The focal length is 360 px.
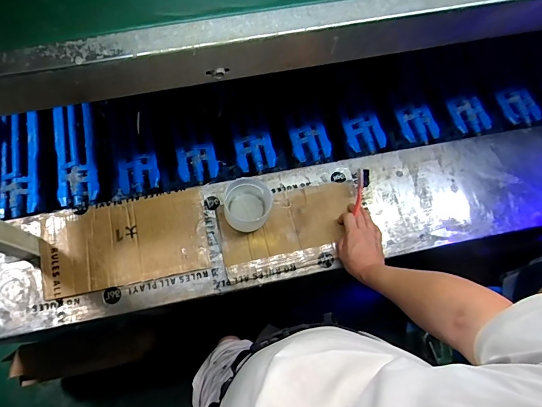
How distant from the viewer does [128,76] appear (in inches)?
18.04

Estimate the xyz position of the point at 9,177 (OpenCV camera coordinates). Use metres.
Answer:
(-0.602, -0.059, 0.784)

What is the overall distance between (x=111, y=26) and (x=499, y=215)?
2.771ft

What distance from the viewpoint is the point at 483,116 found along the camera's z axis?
95.1 centimetres

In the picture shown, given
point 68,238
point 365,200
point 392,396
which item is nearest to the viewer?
point 392,396

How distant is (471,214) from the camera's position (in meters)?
0.820

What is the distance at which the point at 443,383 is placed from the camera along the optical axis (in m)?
0.260

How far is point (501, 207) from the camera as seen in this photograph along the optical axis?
84.0 cm

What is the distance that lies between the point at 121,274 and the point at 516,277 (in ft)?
3.301

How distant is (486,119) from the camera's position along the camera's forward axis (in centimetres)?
94.6

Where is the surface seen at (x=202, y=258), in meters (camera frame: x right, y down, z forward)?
(-0.141, 0.112, 0.722)

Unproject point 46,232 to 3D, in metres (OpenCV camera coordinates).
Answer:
(-0.461, 0.060, 0.704)

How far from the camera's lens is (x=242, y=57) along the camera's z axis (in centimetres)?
48.2

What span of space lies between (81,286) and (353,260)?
0.529m

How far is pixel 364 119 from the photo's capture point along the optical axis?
91.2cm

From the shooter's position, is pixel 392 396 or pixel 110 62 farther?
pixel 110 62

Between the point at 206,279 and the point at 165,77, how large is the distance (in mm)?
401

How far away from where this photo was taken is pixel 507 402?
228mm

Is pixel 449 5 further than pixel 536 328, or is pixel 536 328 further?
pixel 449 5

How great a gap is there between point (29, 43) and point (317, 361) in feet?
1.617

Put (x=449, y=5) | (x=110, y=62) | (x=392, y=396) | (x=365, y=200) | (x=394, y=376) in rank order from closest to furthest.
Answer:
(x=392, y=396) < (x=394, y=376) < (x=110, y=62) < (x=449, y=5) < (x=365, y=200)

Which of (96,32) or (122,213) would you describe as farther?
(122,213)

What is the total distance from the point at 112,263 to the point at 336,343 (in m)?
0.487
